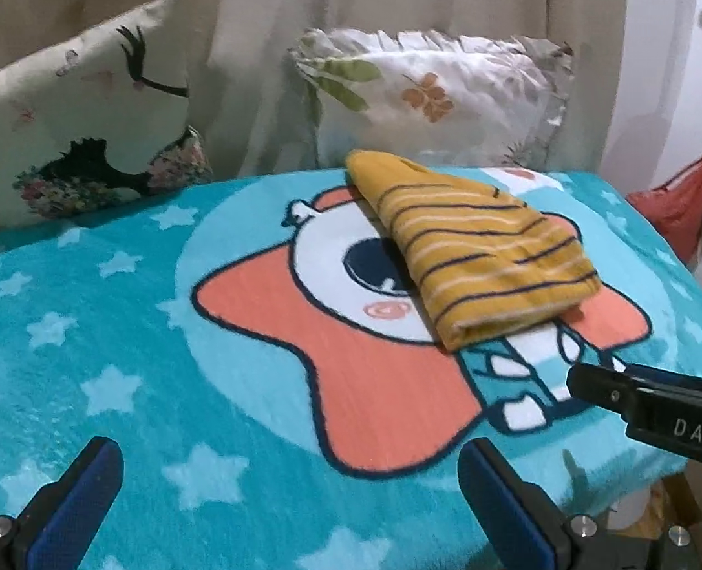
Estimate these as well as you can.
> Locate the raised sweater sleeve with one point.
raised sweater sleeve not found
> Locate the turquoise star blanket with one point.
(50, 344)
